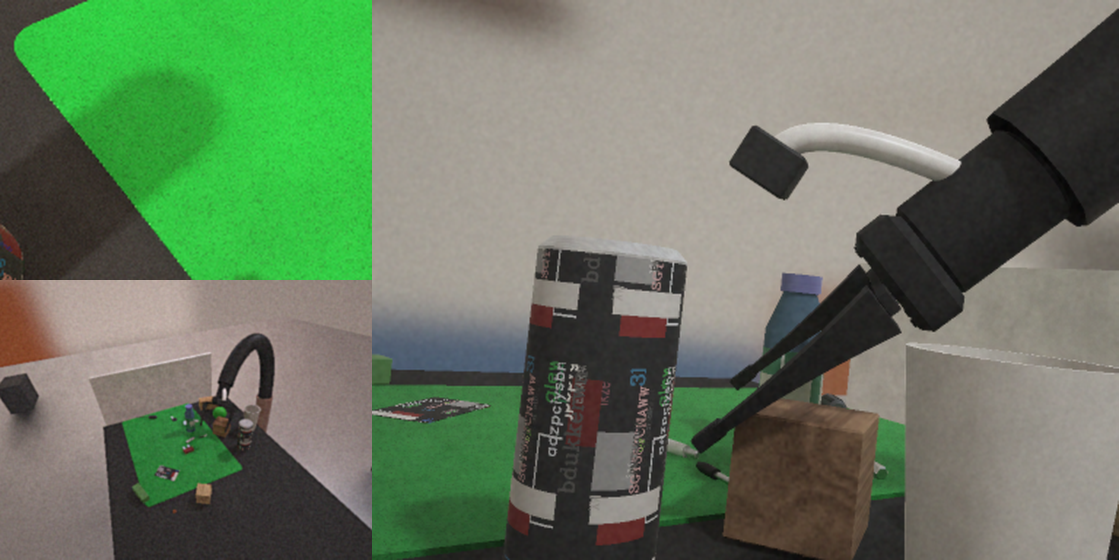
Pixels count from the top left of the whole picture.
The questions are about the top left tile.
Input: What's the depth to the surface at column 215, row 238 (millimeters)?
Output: Approximately 176 millimeters.
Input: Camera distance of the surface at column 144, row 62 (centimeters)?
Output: Around 22.8 centimeters.
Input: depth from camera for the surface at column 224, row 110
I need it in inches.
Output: 8.2 inches or so.
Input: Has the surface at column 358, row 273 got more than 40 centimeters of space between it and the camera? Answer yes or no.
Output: no
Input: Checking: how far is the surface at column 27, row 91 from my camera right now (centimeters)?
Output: Its depth is about 22.6 centimeters.
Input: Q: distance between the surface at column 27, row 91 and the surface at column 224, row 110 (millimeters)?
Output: I get 94 millimeters.
